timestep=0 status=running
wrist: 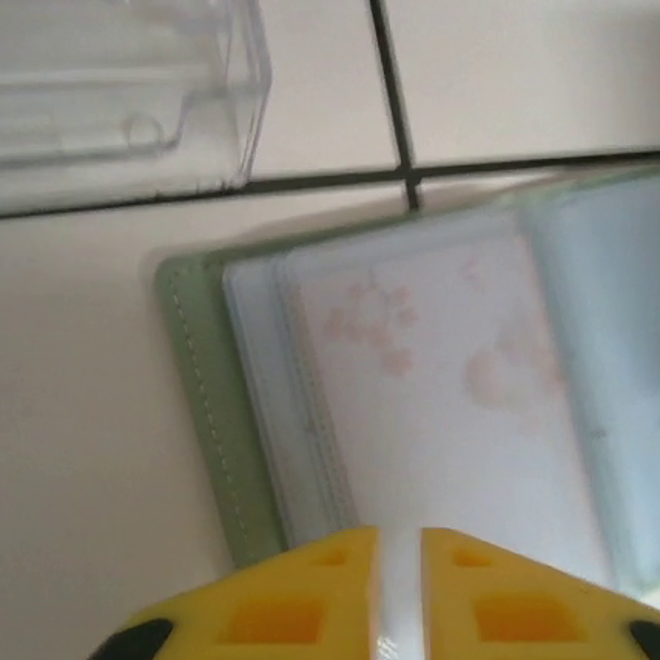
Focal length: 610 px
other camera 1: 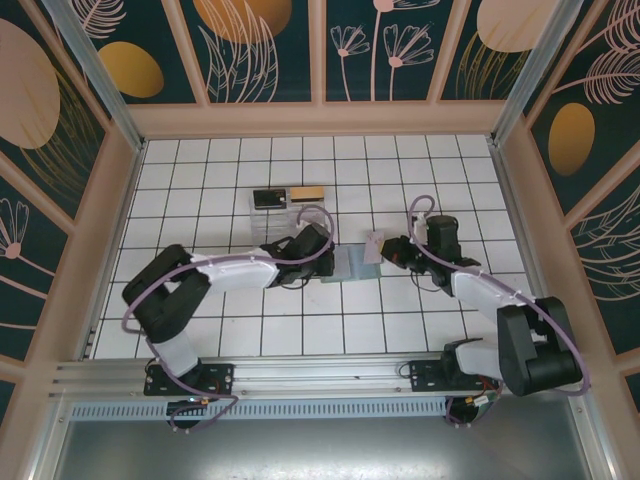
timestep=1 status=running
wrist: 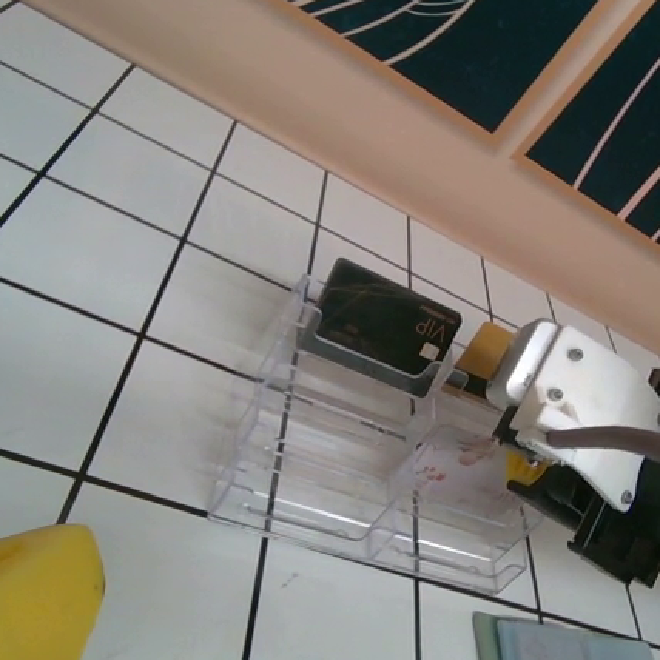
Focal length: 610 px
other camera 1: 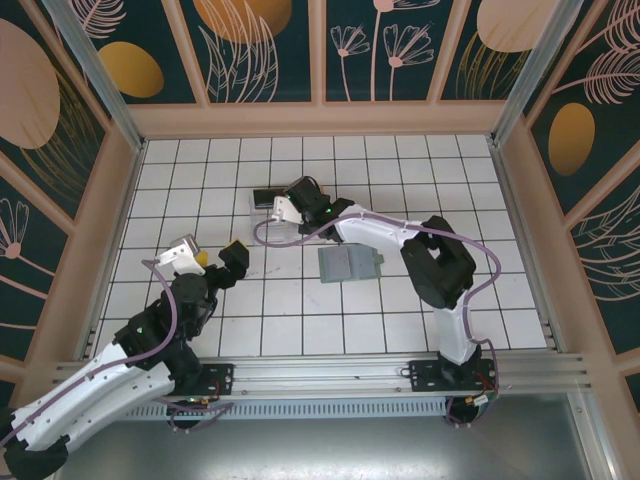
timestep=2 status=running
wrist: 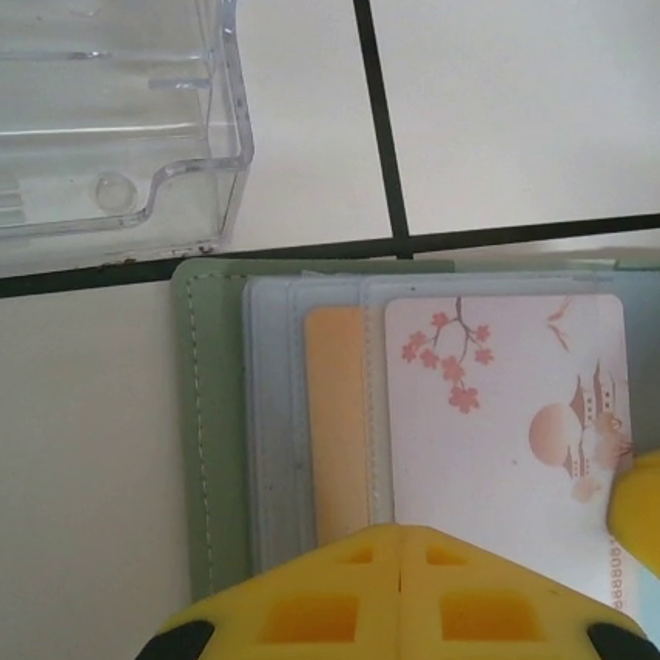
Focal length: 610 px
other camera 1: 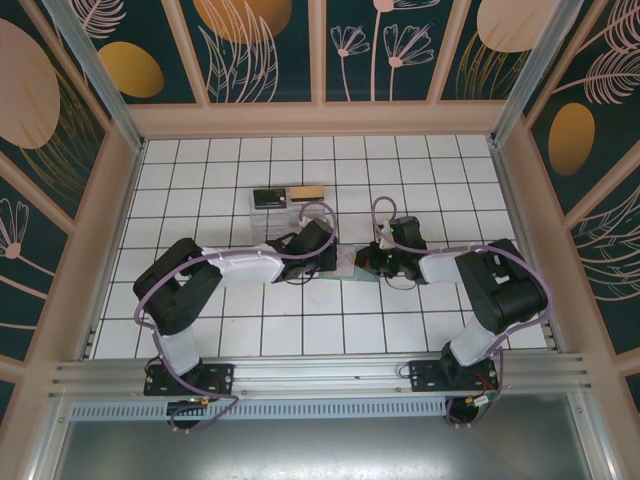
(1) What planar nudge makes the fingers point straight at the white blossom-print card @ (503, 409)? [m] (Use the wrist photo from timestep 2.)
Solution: 0.021 to the right and 0.004 up
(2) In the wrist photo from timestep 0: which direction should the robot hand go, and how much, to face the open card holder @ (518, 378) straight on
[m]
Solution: 0.027 to the right and 0.002 up
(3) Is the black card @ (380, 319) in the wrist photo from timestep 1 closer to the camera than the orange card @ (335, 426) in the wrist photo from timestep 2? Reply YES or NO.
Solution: NO
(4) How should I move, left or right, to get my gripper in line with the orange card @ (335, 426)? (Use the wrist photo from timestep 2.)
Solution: left
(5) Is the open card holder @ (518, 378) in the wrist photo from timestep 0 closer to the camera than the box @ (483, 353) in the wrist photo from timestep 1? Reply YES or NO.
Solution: YES
